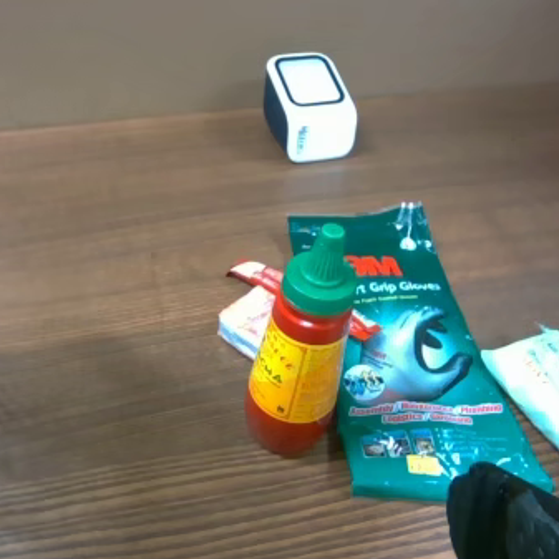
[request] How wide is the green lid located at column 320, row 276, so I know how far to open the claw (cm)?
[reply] Approximately 3.5 centimetres
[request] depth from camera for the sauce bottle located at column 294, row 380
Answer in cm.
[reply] Approximately 32.6 centimetres
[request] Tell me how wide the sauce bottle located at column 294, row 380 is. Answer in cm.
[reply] Approximately 4.5 centimetres
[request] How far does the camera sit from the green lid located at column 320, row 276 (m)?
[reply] Approximately 0.286 metres
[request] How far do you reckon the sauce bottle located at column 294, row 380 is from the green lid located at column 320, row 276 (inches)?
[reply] Approximately 2.9 inches
